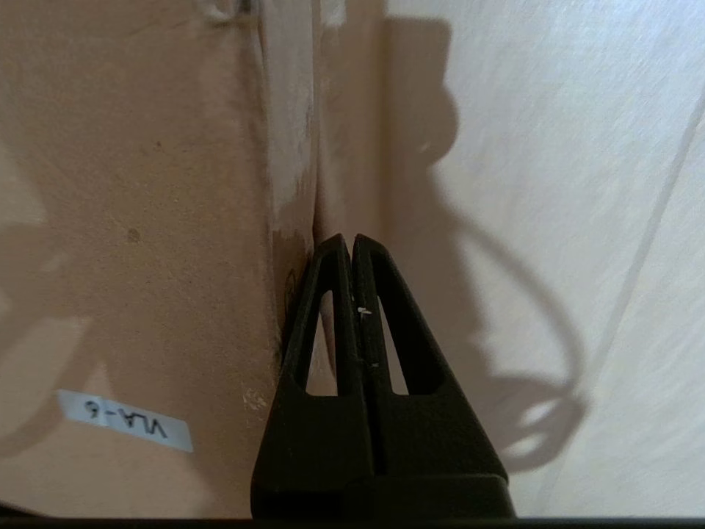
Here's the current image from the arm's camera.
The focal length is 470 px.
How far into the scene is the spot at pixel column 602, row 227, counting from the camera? 0.25 m
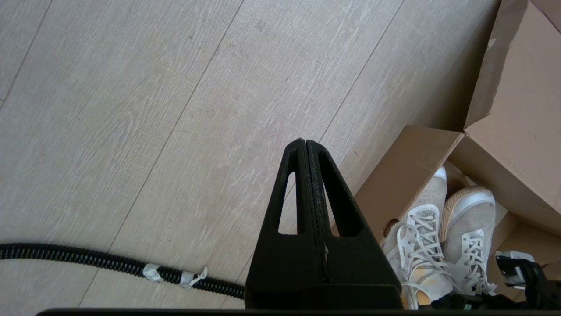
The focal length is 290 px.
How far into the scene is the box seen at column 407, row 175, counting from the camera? 0.41 m
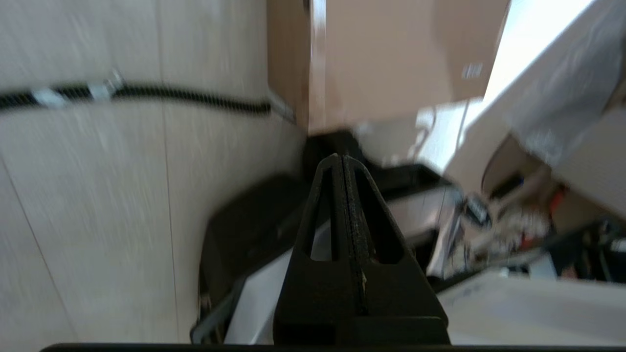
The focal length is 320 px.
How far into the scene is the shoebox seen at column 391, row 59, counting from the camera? 0.43 m
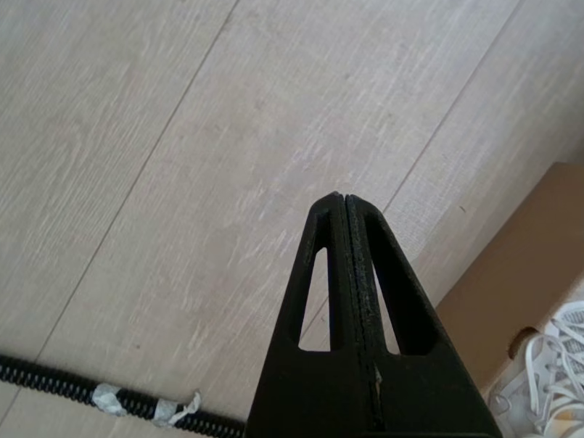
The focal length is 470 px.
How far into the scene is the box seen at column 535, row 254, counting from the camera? 0.40 m
